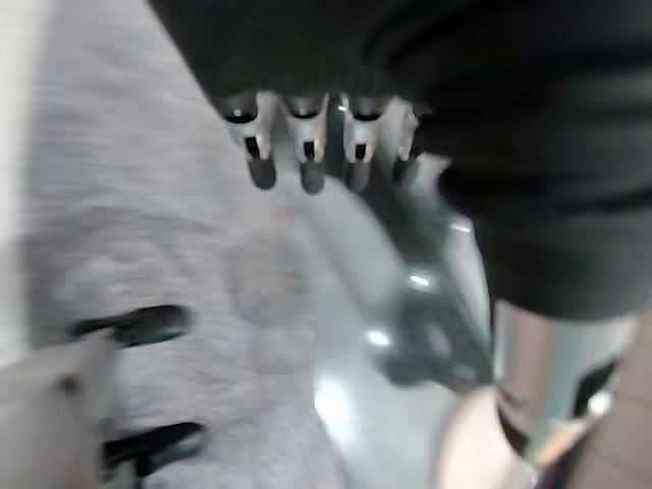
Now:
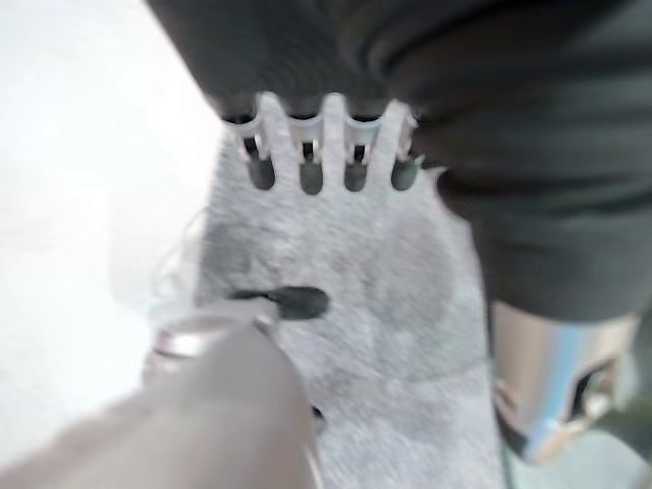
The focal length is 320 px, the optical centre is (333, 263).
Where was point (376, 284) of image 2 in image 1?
[241, 290]
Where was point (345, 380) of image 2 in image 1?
[222, 387]
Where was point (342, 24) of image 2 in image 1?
on the gripper
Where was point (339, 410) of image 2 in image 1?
[220, 417]
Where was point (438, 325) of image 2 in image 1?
[306, 317]
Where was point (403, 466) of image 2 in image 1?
[289, 449]
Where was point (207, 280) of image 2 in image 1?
[35, 317]
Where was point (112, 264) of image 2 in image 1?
out of view
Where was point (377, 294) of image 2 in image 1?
[243, 299]
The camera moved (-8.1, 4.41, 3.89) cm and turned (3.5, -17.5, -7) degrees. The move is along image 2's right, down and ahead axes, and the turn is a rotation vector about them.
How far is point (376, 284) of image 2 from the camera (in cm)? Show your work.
Same point in image 1: (241, 290)
Lens distortion: small
Without the rotation = (241, 290) rotated by (-3.5, 17.5, 7) degrees = (337, 303)
Shift in x = 337 - 376 = -39 px
Pixels from centre = 337 - 333 = 4 px
Depth = (focal length * move right - pixels from centre * move ahead) / shift = (320 * (-8.1) - 4 * 3.89) / (-39) = (-2592 - 15.56) / (-39) = -2607.56 / (-39) = 66.9 cm
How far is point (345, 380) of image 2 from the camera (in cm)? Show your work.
Same point in image 1: (222, 387)
Lens distortion: small
Without the rotation = (222, 387) rotated by (-3.5, 17.5, 7) degrees = (308, 393)
Shift in x = 308 - 345 = -37 px
Pixels from centre = 308 - 333 = -25 px
Depth = (focal length * move right - pixels from centre * move ahead) / shift = (320 * (-8.1) - (-25) * 3.89) / (-37) = (-2592 - (-97.25)) / (-37) = -2494.75 / (-37) = 67.4 cm
